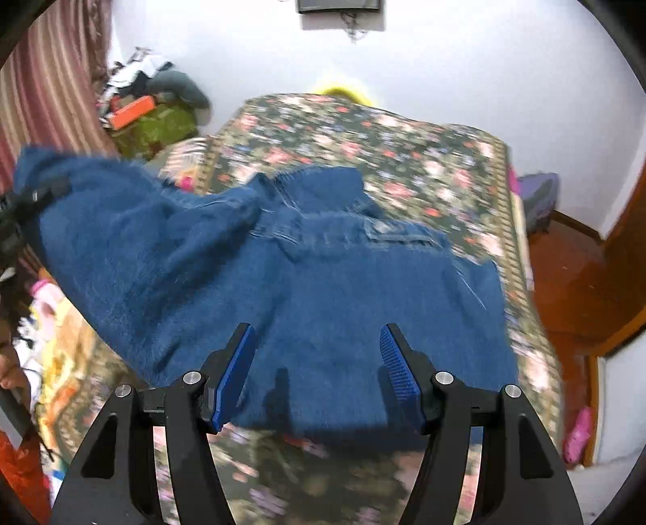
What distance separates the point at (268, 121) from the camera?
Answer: 51.2 centimeters
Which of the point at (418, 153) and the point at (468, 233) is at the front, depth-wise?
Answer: the point at (468, 233)
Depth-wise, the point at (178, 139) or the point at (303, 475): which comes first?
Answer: the point at (303, 475)
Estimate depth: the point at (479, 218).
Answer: 41.4 centimeters
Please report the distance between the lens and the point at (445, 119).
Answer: 99.6 centimeters
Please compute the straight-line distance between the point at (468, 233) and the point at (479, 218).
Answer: 6.5 centimeters
